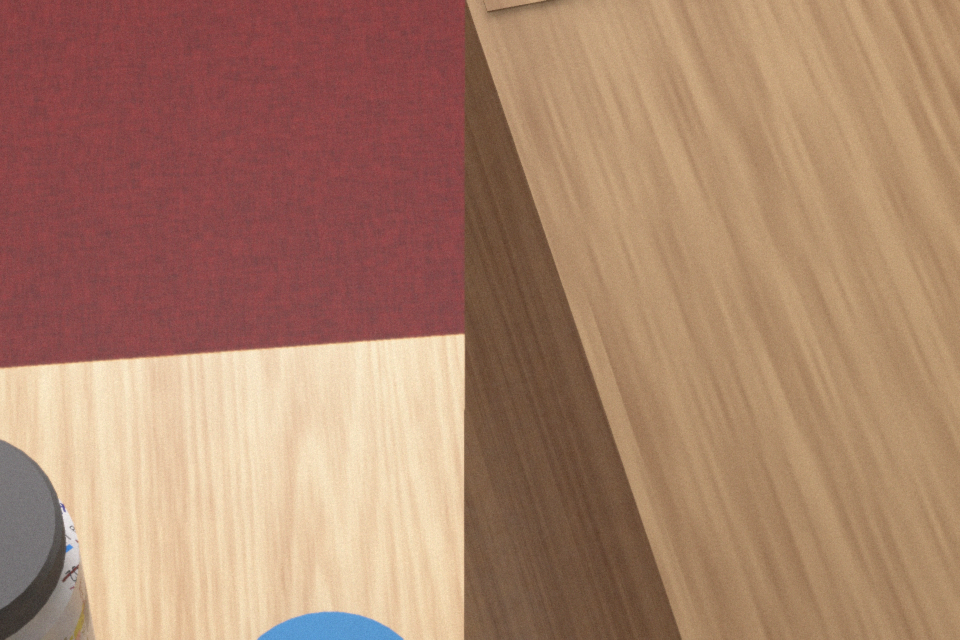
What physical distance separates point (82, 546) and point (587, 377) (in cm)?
51.7

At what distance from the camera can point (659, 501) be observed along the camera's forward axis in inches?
24.10

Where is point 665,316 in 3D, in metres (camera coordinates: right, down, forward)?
(0.037, -0.001, 0.639)

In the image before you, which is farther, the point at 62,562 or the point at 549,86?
the point at 62,562

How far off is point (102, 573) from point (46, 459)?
0.175 ft

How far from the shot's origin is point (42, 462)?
114.4 cm

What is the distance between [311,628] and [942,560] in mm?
502

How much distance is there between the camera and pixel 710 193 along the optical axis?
0.658 m

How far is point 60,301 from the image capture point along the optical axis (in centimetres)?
213.3

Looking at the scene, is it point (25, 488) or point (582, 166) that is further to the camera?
point (25, 488)

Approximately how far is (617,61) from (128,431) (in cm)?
50.7

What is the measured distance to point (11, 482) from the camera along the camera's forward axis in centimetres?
96.0

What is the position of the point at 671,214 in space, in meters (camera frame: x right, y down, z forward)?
(0.039, -0.022, 0.654)

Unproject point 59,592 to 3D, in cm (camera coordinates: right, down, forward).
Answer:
(-12.6, 8.2, 95.7)

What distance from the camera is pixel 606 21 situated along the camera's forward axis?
68.6cm

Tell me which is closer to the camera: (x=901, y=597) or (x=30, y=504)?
(x=901, y=597)

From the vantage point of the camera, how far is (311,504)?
3.720 ft

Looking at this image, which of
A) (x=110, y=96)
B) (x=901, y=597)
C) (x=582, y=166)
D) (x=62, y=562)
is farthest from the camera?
(x=110, y=96)

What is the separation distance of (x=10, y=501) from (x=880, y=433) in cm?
40.0

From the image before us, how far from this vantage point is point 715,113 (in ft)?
2.200

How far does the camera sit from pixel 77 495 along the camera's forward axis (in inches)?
44.71

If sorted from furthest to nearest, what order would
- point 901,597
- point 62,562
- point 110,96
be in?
point 110,96
point 62,562
point 901,597

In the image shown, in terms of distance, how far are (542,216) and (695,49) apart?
5.6 cm
